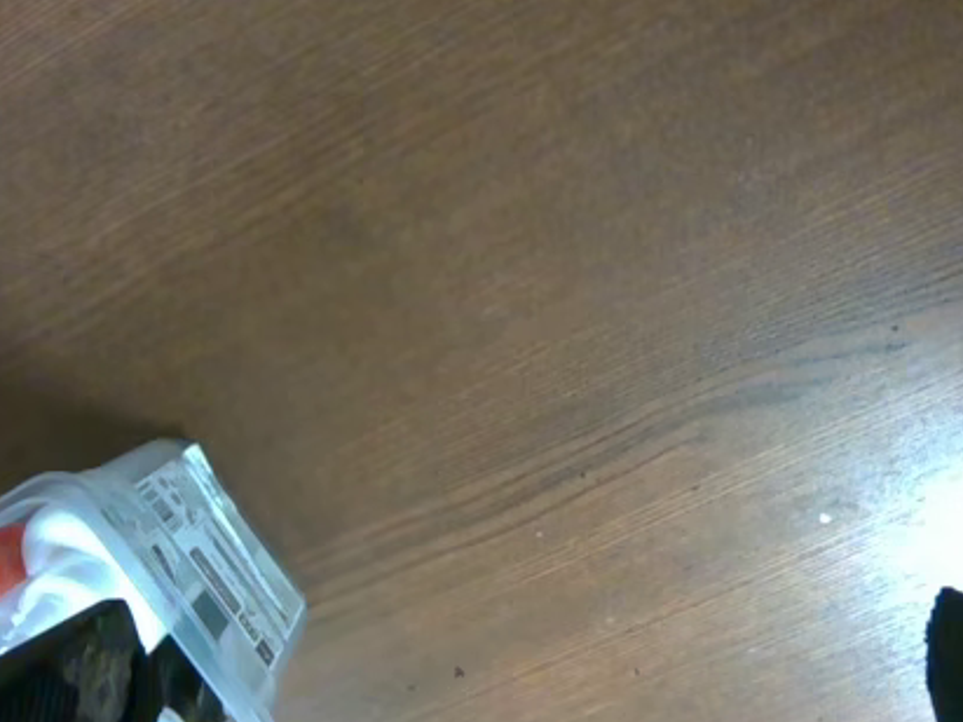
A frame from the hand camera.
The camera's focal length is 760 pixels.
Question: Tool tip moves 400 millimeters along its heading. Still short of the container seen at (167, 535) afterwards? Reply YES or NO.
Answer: NO.

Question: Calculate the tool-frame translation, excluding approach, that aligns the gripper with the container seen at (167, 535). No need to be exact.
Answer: Left by 126 millimeters, down by 102 millimeters.

